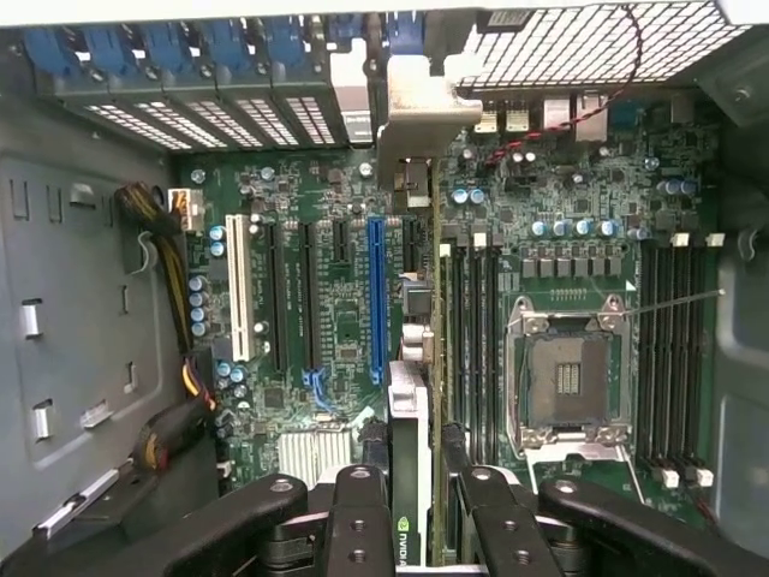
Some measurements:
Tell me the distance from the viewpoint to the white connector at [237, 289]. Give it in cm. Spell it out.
twenty-eight centimetres
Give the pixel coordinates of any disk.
no disk in this image
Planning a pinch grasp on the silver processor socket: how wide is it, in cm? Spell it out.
eight centimetres
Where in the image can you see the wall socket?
no wall socket visible
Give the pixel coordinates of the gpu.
[410, 445]
